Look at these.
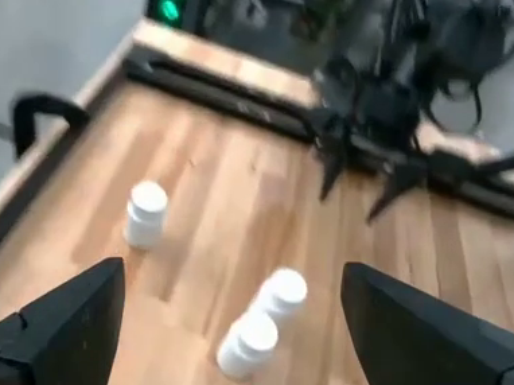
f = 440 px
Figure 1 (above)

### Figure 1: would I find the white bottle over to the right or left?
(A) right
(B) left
B

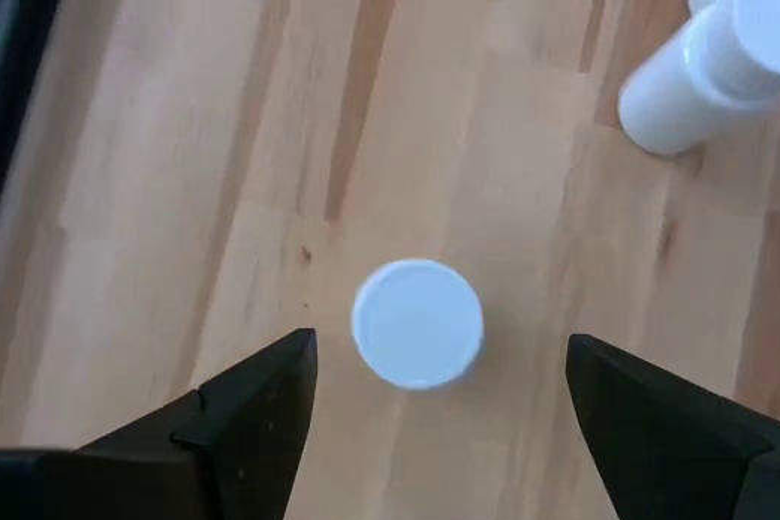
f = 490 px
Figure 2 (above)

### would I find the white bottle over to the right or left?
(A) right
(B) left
A

